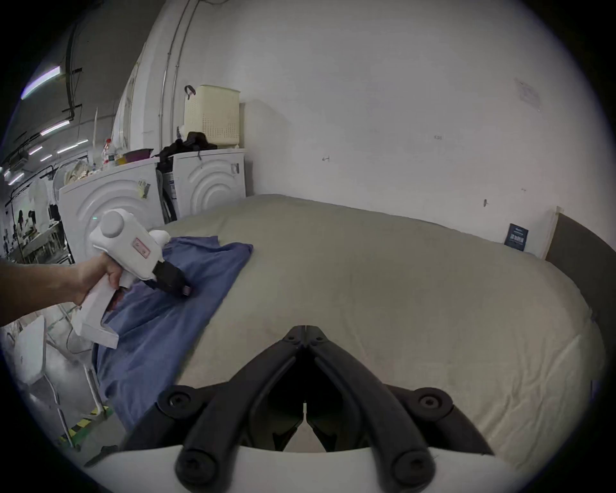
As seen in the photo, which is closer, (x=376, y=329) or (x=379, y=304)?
(x=376, y=329)

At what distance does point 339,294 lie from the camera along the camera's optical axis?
0.343 meters

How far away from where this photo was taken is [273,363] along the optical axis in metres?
0.068

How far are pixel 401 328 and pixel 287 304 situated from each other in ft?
0.671

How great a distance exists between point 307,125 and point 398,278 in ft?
3.553

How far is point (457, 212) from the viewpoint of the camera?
783 millimetres

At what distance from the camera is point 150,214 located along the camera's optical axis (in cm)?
70.1

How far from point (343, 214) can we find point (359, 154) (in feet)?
1.354

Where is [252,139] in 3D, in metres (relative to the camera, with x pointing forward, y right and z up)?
(1.240, -0.436, 0.847)

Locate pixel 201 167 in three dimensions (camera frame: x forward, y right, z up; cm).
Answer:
(90.3, -63.8, 47.6)

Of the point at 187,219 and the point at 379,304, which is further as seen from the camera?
the point at 187,219

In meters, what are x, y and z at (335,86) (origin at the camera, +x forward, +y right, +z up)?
(0.819, 0.163, 0.970)

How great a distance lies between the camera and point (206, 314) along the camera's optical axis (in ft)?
0.913

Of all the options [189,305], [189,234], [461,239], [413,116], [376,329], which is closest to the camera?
[376,329]

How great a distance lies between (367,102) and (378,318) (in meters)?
1.088

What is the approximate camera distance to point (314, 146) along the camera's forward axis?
1051 millimetres

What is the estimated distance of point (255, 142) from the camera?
1.239 m

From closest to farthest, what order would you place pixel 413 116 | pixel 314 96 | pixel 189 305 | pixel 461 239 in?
pixel 189 305
pixel 461 239
pixel 413 116
pixel 314 96

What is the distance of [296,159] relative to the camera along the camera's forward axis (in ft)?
3.751

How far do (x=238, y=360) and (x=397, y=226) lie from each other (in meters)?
0.762

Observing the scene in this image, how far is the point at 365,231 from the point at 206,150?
103.5cm

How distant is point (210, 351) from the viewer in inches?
8.45

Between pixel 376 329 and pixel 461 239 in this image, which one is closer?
pixel 376 329
